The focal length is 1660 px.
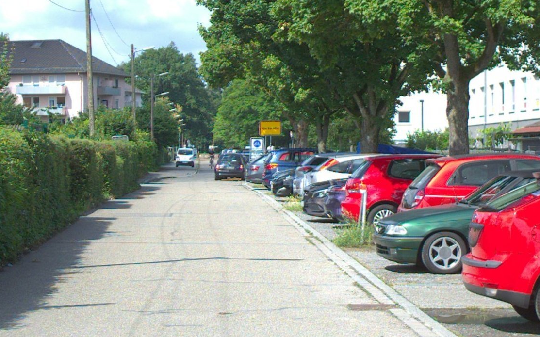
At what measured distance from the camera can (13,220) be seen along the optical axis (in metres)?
21.3

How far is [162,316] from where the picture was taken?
15.7 metres

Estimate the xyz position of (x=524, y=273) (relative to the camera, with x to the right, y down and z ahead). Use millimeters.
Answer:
(2160, 883, 14193)

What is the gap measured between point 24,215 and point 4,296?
537 cm

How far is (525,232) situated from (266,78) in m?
55.2

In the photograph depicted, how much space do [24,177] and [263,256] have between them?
3.80 meters

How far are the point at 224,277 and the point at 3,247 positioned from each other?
277 centimetres

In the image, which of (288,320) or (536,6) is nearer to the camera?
(288,320)

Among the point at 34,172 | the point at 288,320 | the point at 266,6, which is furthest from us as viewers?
the point at 266,6

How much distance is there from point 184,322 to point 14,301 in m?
2.54

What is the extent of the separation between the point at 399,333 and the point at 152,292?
467cm

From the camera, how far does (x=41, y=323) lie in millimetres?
14899

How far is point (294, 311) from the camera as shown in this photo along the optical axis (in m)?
16.4

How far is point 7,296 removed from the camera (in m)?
17.6

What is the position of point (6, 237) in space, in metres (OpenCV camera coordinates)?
(-3.27, 0.85, 20.52)

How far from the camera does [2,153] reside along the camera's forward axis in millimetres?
20075

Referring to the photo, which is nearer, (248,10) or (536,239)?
(536,239)

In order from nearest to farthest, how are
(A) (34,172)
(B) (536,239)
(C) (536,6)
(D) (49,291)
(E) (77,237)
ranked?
1. (B) (536,239)
2. (D) (49,291)
3. (C) (536,6)
4. (A) (34,172)
5. (E) (77,237)

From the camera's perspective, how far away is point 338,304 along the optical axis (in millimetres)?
17255

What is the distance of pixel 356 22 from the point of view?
29.3 m

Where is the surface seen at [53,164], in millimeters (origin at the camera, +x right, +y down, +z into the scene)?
(-3676, -73, 28083)

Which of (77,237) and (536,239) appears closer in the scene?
(536,239)

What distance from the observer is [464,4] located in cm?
2673
